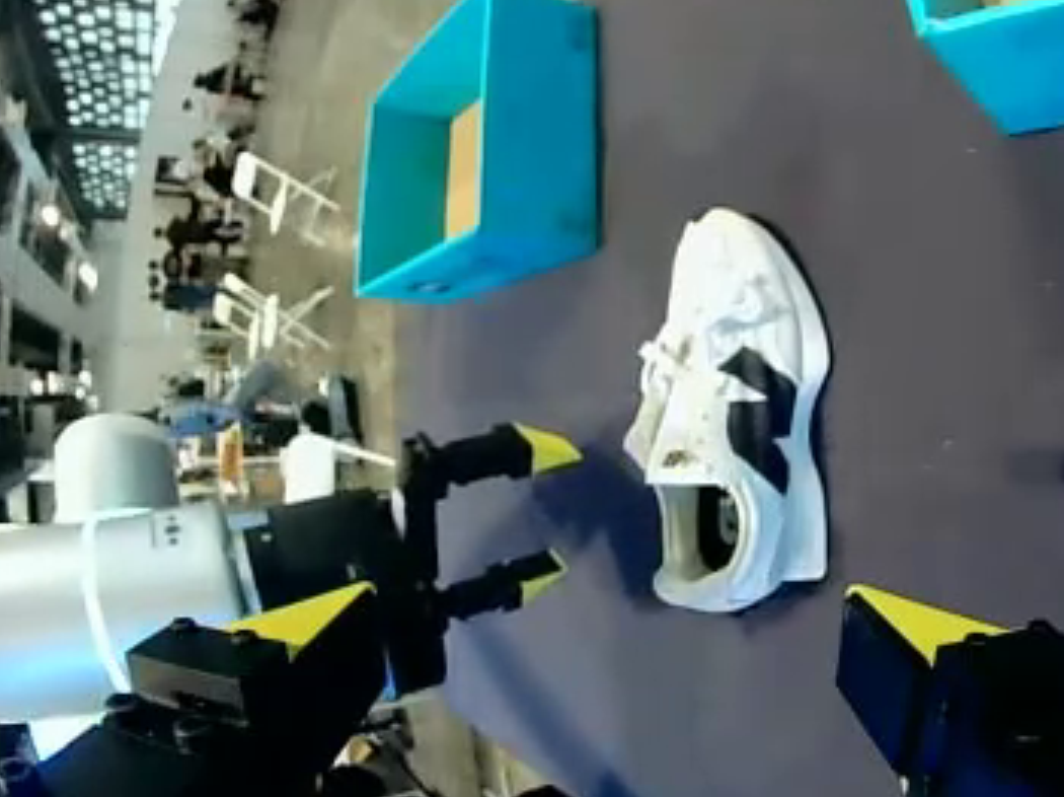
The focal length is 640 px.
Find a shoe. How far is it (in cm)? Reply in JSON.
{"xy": [737, 360], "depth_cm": 42.2}
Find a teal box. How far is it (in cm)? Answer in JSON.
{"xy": [515, 50], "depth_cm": 58.5}
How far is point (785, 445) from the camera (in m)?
0.422
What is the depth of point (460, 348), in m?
0.876
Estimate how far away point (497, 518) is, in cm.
79.2
